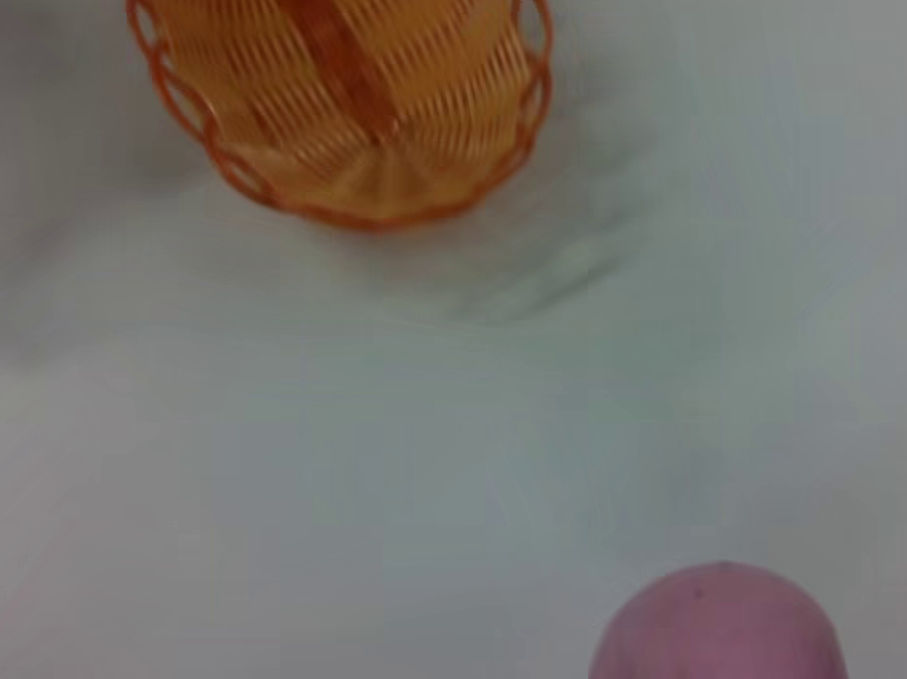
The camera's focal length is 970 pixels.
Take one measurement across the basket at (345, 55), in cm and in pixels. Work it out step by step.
True size ≈ 12.6 cm
Opposite edges: (151, 70), (548, 70)
Size in the image = 548 - 151 = 397 px
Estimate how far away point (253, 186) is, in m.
0.296
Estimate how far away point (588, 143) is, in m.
0.354
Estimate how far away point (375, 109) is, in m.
0.350
